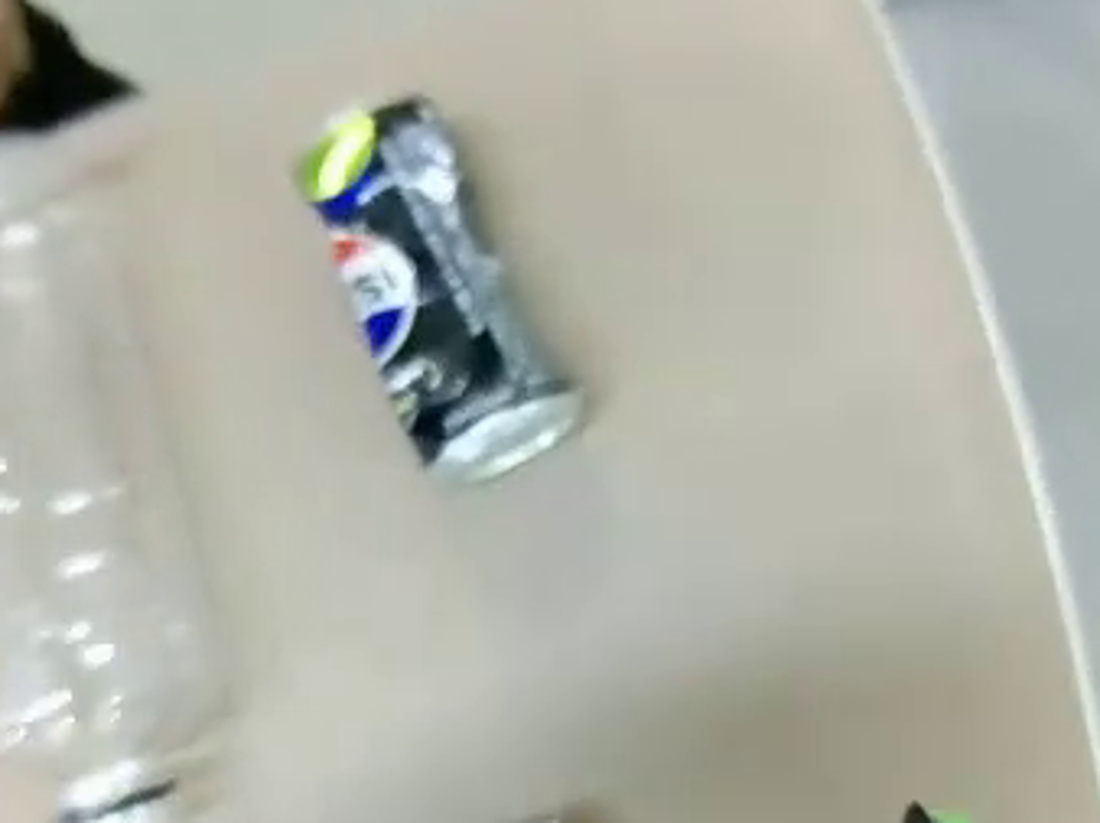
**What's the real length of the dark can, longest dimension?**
It's about 12.2cm long.

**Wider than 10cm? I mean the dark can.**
No

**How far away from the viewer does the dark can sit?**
I'd say 33.1cm.

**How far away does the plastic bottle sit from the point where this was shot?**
Somewhere near 39.6cm.

